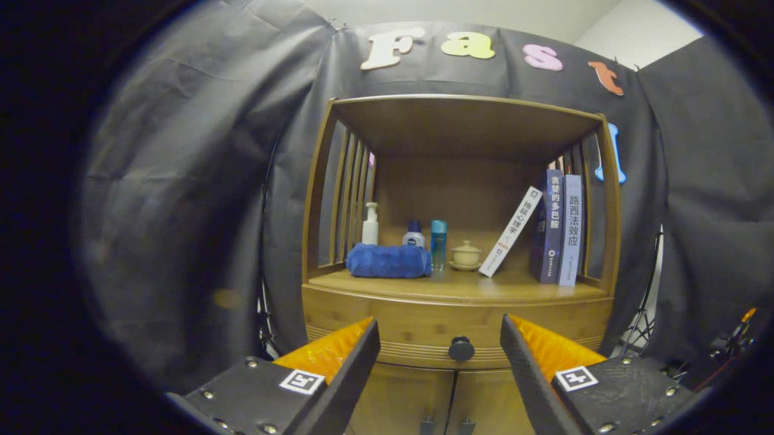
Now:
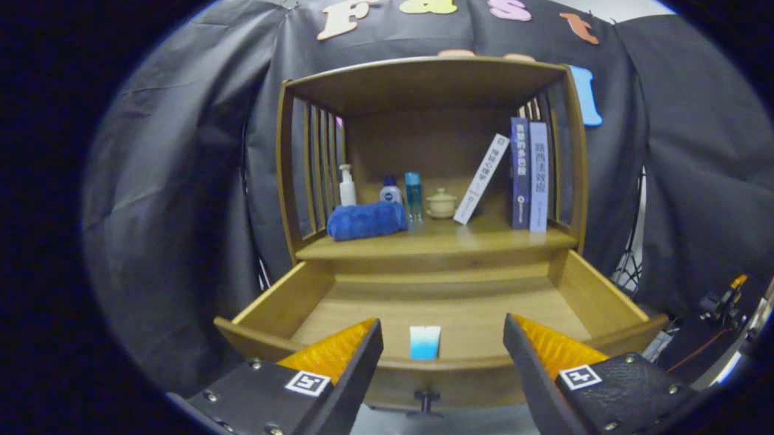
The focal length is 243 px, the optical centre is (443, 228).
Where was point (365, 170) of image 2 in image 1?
[391, 212]
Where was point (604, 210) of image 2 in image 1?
[623, 269]
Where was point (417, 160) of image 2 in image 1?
[444, 209]
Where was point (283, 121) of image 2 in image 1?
[324, 138]
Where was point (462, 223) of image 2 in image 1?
[487, 275]
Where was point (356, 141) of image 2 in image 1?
[384, 181]
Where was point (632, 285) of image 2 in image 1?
[641, 342]
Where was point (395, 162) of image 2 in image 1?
[422, 208]
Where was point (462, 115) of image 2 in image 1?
[494, 167]
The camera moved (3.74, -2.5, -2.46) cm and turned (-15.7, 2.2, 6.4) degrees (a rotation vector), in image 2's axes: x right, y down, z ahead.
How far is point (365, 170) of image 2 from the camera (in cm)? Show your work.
Same point in image 1: (391, 212)
Lens distortion: too large to triangulate
Depth by eye ~ 70.0 cm
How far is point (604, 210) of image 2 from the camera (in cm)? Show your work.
Same point in image 1: (623, 269)
Lens distortion: too large to triangulate
Depth by eye ~ 78.8 cm
